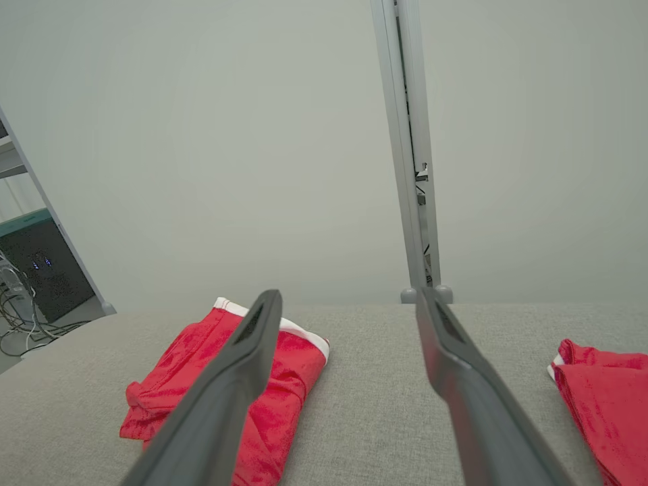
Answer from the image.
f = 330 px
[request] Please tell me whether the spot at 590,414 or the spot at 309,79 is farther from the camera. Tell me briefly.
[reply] Looks like the spot at 309,79.
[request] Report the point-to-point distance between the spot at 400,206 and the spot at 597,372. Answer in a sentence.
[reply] The distance is about 461 millimetres.
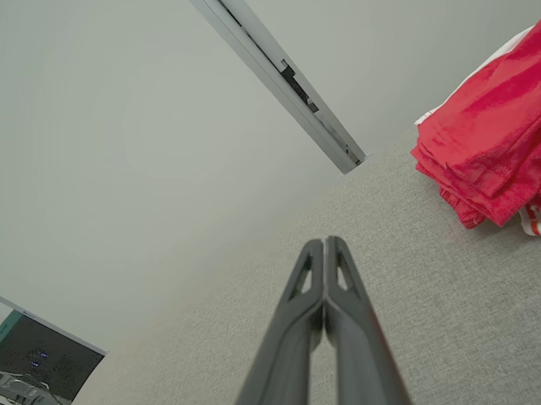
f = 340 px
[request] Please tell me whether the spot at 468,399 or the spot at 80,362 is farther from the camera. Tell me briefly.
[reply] Looks like the spot at 80,362.
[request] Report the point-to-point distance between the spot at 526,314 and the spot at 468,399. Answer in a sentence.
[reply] The distance is about 52 millimetres.
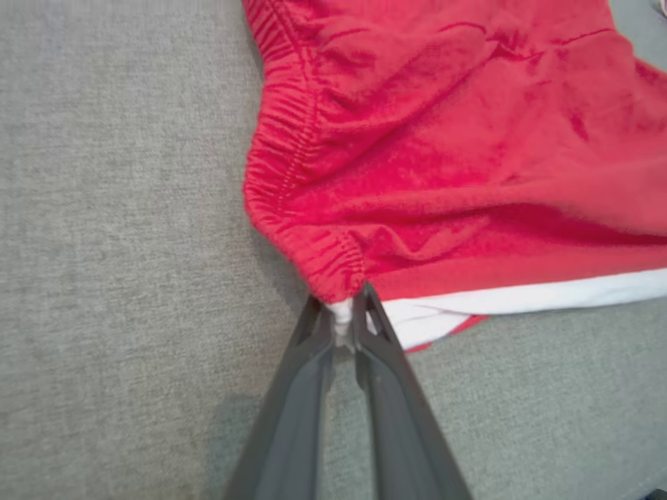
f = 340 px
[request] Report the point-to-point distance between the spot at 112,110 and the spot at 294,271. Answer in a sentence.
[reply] The distance is about 88 millimetres.
